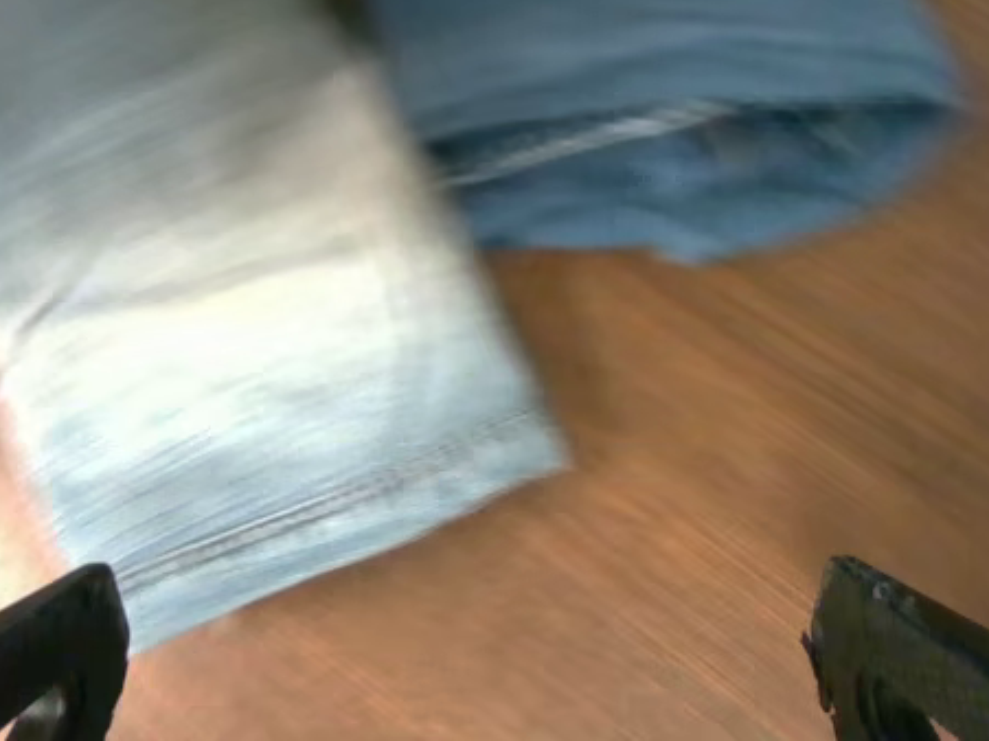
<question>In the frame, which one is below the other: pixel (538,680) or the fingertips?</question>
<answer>Pixel (538,680).</answer>
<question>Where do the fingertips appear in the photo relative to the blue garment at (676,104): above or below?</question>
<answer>Below.</answer>
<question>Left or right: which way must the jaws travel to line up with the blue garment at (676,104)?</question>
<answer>Right.</answer>
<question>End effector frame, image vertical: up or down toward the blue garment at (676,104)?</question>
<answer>Up.</answer>
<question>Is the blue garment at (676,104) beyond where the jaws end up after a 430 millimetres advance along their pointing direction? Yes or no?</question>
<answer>No.</answer>
